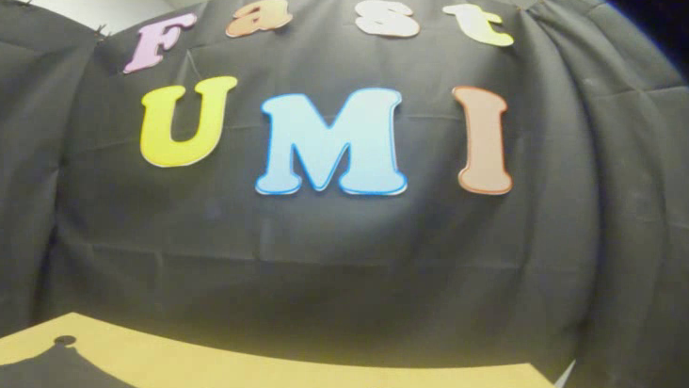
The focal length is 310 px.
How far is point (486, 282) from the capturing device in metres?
0.620

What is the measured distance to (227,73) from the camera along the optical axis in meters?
0.809

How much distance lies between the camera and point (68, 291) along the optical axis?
2.347ft

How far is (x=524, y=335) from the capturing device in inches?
22.84

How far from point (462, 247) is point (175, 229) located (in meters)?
0.714

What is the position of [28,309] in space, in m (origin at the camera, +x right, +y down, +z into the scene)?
(-1.353, 0.436, 0.720)

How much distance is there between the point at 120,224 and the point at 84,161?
355mm

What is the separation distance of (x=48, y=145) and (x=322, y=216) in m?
1.236

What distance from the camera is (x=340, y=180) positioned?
698 millimetres

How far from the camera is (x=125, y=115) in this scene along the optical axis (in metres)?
0.828

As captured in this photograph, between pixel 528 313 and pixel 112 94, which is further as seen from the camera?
pixel 112 94

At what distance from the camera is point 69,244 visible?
0.754m

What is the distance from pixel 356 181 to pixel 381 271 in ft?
0.751

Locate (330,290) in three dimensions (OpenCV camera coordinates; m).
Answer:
(-0.027, 0.240, 0.659)

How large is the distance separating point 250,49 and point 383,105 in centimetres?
44.3

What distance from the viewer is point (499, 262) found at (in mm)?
625

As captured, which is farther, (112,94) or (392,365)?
(112,94)

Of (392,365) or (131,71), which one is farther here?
(131,71)

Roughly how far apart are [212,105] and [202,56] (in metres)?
0.242

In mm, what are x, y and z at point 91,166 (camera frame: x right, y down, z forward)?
(-826, -182, 808)

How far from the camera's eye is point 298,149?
0.726 metres
